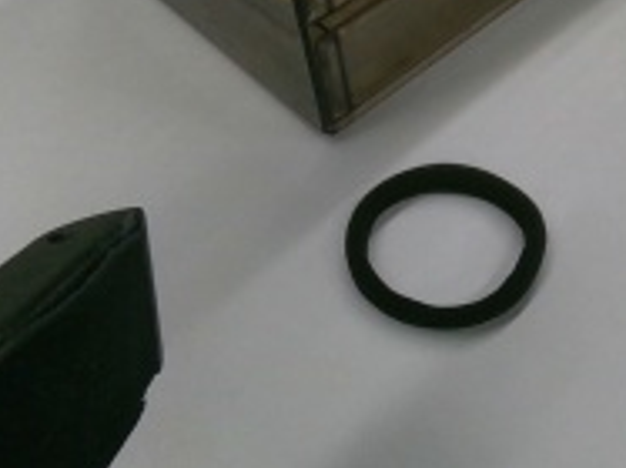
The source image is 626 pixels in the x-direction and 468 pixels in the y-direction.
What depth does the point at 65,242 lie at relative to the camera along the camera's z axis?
0.282 feet

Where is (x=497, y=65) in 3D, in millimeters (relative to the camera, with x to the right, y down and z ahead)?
(54, -50, 206)

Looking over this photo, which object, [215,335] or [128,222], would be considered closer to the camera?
[128,222]

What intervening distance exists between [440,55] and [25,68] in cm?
12.7

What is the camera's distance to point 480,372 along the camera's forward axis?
159mm

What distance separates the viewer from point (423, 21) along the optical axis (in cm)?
19.4

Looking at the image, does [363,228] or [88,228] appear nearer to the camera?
[88,228]

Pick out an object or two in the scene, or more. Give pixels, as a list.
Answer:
- ring (446, 242)

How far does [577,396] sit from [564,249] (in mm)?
37

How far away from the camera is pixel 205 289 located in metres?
0.18

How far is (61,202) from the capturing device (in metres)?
0.20

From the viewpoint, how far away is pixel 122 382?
8.6cm

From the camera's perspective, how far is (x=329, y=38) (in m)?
0.17

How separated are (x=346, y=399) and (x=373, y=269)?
0.03 metres

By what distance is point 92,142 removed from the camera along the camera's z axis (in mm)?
213

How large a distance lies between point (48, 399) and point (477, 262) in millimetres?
119

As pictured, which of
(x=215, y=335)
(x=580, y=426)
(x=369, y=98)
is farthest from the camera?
(x=369, y=98)

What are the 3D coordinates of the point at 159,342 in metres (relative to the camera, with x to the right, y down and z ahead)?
(-0.019, 0.013, 0.095)
